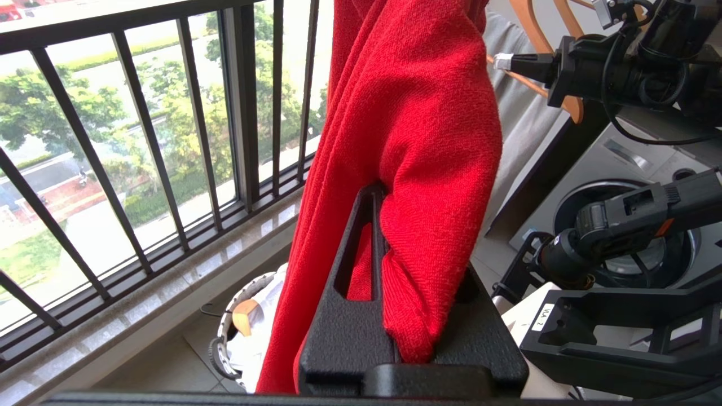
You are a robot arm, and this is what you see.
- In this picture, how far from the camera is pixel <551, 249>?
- 71 centimetres or so.
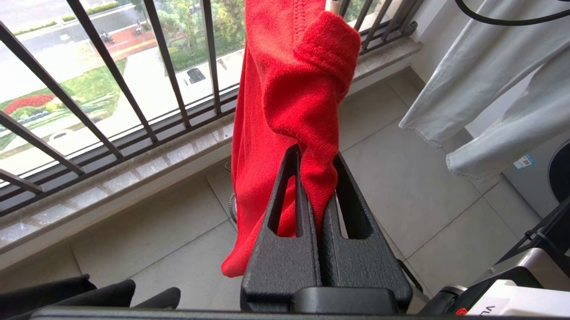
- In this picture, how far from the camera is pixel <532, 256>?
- 48 centimetres or so.
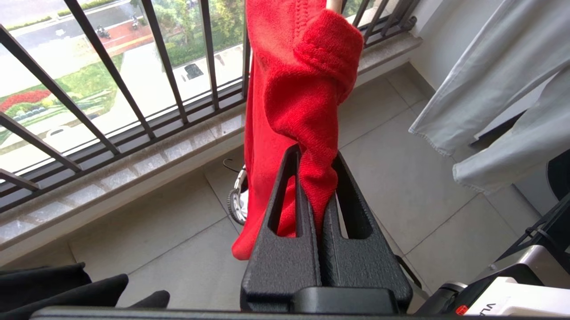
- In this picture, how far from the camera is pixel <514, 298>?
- 42 centimetres or so.
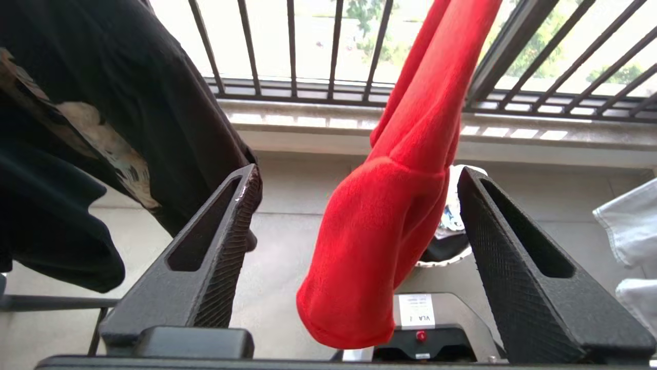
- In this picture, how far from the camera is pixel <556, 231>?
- 137 centimetres or so.
